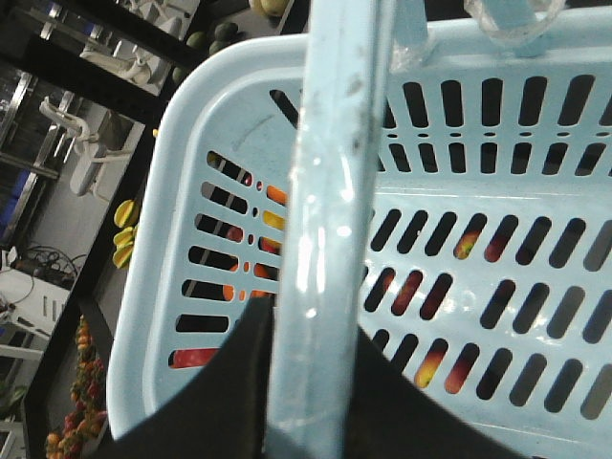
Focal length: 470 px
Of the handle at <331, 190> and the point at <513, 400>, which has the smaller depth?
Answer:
handle at <331, 190>
